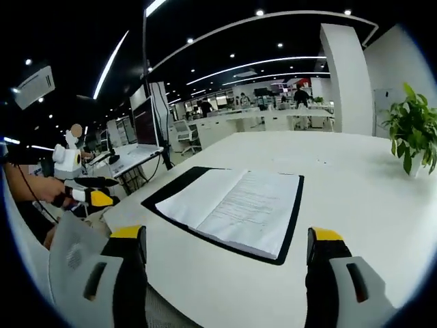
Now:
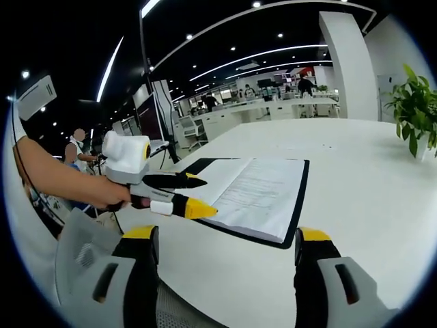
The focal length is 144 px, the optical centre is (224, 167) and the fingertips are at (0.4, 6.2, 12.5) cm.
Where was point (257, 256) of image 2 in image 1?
[251, 271]
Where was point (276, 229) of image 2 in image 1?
[270, 246]
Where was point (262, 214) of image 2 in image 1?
[256, 230]
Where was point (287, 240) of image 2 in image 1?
[280, 257]
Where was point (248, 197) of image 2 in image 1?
[243, 211]
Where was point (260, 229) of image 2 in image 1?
[254, 245]
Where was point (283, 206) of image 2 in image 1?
[277, 223]
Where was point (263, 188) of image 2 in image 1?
[257, 204]
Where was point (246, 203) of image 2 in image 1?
[241, 218]
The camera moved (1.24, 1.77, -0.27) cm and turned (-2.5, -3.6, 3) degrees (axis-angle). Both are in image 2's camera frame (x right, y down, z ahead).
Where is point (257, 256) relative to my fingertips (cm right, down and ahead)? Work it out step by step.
In image 1: (251, 271)
Lens distortion: too large to triangulate
Depth ≈ 20.0 cm
Right of the camera ≈ 5.5 cm
Down from the camera ≈ 14.7 cm
From the fingertips = (right, down, depth) − fingertips = (5.5, 14.7, 20.0) − (0.4, 6.2, 12.5) = (5.1, 8.5, 7.5) cm
Would closing now pinch that exact spot? no
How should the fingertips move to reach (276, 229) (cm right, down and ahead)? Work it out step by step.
In image 1: (270, 246)
Lens distortion: too large to triangulate
Depth ≈ 22.3 cm
Right of the camera ≈ 9.2 cm
Down from the camera ≈ 10.8 cm
From the fingertips = (right, down, depth) − fingertips = (9.2, 10.8, 22.3) − (0.4, 6.2, 12.5) = (8.8, 4.6, 9.8) cm
Would closing now pinch that exact spot? no
